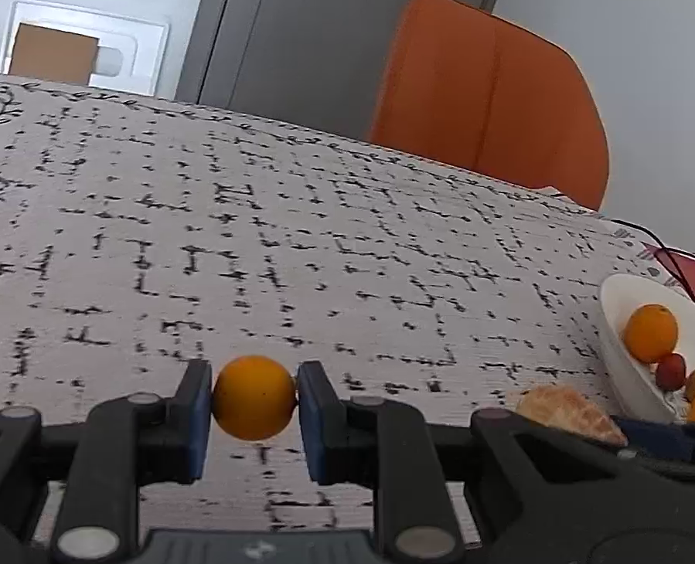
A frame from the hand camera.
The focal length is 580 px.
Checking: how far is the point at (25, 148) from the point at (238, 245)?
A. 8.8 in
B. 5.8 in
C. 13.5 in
B. 5.8 in
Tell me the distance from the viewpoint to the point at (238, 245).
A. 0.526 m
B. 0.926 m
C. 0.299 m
C. 0.299 m
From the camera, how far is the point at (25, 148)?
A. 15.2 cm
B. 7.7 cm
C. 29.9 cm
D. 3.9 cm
C. 29.9 cm
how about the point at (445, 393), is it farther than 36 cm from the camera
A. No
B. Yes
A. No
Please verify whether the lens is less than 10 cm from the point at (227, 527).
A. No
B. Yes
A. No
